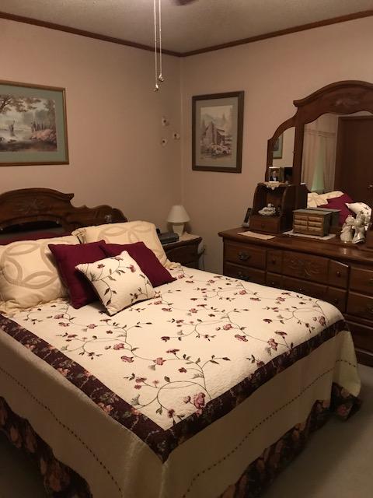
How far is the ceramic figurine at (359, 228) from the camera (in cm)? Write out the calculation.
Endpoints: (359, 212), (359, 243)
Actual span ≈ 23.4 cm
Span in pixels = 243 - 212 = 31 px
Focal length ≈ 400 px
Depth = focal length × actual span / span in pixels = 400 × 23.4 / 31 = 301.9 cm
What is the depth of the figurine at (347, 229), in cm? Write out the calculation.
Endpoints: (351, 215), (344, 243)
Actual span ≈ 21.8 cm
Span in pixels = √((351 - 344)² + (243 - 215)²) = 29 px
Depth = focal length × actual span / span in pixels = 400 × 21.8 / 29 = 300.7 cm
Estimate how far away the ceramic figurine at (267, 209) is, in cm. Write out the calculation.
Endpoints: (258, 211), (276, 211)
Actual span ≈ 15.7 cm
Span in pixels = 276 - 258 = 18 px
Depth = focal length × actual span / span in pixels = 400 × 15.7 / 18 = 348.9 cm
